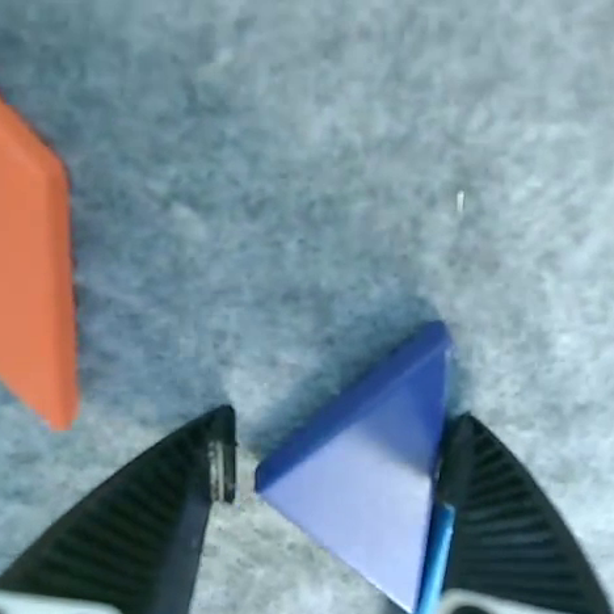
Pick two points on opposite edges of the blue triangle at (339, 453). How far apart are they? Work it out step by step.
Physical size ≈ 2.9 cm
Edge pixels: (281, 444), (435, 468)
Size in the image = √((435 − 281)² + (468 − 444)²) = 156 px
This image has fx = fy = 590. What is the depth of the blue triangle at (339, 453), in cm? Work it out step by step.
Distance = focal length × physical size / size in the image = 590 × 2.9 / 156 = 11.0 cm
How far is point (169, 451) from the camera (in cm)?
10.4
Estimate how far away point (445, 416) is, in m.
0.117
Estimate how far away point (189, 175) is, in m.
0.099
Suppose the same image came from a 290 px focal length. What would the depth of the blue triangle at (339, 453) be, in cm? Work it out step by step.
Distance = focal length × physical size / size in the image = 290 × 2.9 / 156 = 5.4 cm
